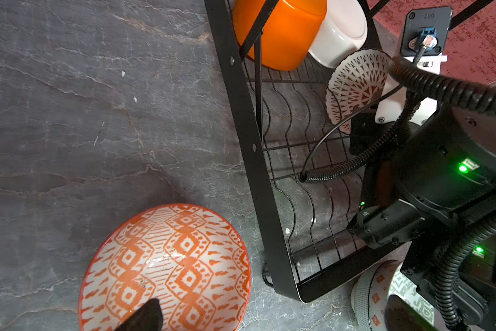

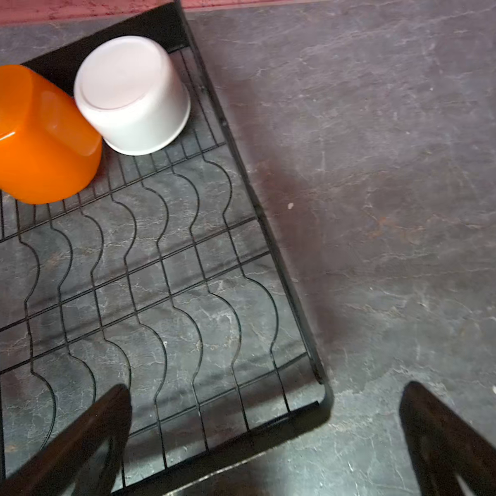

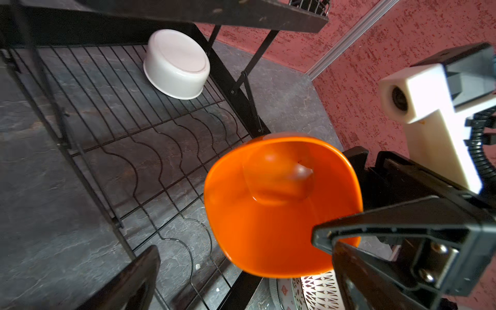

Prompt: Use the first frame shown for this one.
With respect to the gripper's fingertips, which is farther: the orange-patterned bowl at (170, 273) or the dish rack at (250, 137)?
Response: dish rack

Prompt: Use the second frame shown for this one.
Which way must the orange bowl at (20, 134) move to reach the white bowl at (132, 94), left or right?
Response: right

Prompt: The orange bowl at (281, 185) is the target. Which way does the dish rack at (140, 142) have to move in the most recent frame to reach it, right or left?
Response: right

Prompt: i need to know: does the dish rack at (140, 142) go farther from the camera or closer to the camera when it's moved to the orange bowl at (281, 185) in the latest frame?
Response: closer

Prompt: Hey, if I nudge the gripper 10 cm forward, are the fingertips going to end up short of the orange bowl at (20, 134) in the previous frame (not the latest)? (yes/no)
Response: Yes

